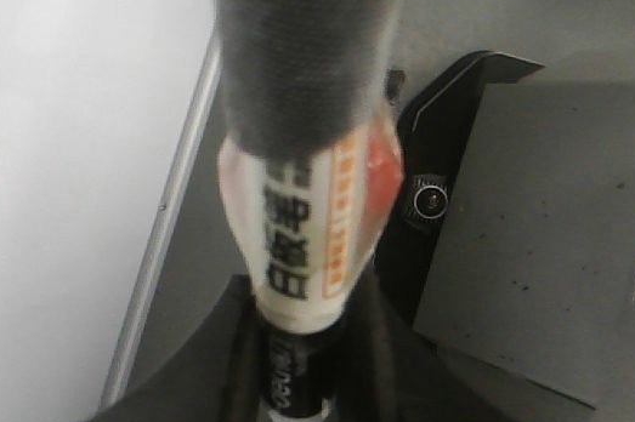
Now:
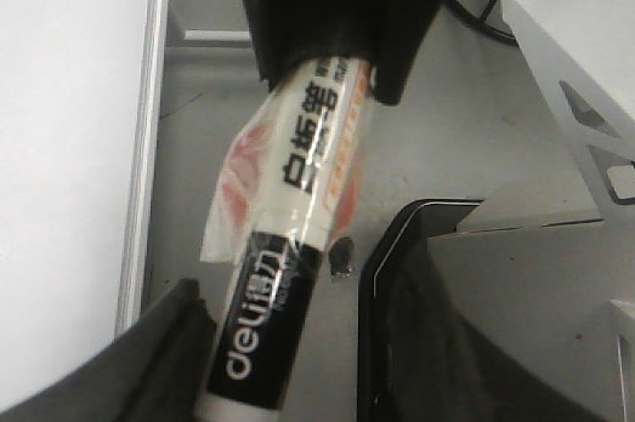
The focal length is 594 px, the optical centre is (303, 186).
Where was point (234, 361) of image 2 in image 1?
moved
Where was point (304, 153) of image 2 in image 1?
moved
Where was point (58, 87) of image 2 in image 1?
out of view
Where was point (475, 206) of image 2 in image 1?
[542, 67]
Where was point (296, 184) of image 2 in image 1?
moved
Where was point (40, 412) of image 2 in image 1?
on the gripper
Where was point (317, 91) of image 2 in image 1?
moved
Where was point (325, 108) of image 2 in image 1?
moved
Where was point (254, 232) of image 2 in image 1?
moved
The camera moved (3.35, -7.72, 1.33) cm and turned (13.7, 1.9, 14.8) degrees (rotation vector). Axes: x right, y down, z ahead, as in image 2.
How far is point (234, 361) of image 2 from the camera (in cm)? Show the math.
Same point in image 1: it moved, so can't triangulate
Estimated depth ≈ 10.2 cm
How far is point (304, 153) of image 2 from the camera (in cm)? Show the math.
Same point in image 1: it moved, so can't triangulate
Estimated depth ≈ 11.2 cm
